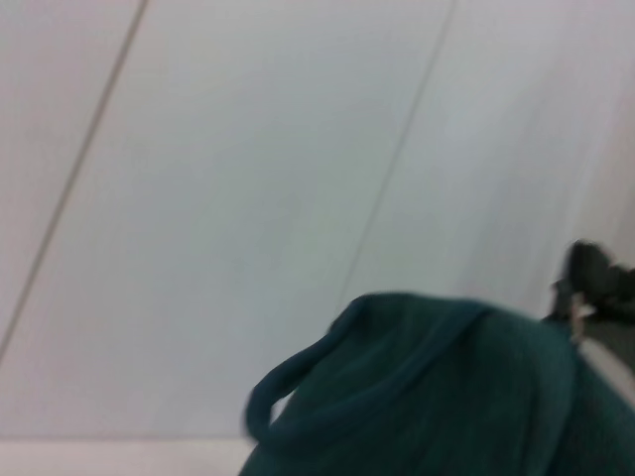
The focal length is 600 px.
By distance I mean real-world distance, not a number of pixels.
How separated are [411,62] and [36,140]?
0.430 metres

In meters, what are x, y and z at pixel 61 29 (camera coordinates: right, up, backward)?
(-0.164, 0.139, -0.401)

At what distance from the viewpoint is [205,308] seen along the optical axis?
560 millimetres

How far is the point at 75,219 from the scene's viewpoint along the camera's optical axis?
44.5cm

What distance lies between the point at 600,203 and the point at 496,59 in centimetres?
63.7

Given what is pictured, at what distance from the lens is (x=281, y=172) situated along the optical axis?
0.584 m

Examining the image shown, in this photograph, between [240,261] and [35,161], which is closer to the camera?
[35,161]

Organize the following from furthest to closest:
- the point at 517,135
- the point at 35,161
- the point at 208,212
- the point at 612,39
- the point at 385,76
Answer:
the point at 612,39 → the point at 517,135 → the point at 385,76 → the point at 208,212 → the point at 35,161

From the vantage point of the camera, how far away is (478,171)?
87.6 cm

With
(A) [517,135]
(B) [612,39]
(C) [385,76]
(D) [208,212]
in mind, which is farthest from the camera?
(B) [612,39]

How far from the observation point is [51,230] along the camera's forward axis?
43.4 centimetres

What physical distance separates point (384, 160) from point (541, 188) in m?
0.475

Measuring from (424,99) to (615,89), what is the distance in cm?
66.8

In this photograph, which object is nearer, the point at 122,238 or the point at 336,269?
the point at 122,238

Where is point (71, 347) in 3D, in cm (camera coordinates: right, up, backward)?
(-18.5, -8.2, -47.0)

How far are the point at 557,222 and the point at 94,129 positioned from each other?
0.955 meters

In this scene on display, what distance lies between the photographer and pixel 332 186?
0.646 metres

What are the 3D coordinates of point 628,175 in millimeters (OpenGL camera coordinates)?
(732, 152, -1410)

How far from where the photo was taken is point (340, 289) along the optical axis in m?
0.708

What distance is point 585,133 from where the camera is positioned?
3.730ft

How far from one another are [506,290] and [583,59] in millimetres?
416

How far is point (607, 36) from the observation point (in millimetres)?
1095

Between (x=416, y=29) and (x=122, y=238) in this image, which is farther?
(x=416, y=29)
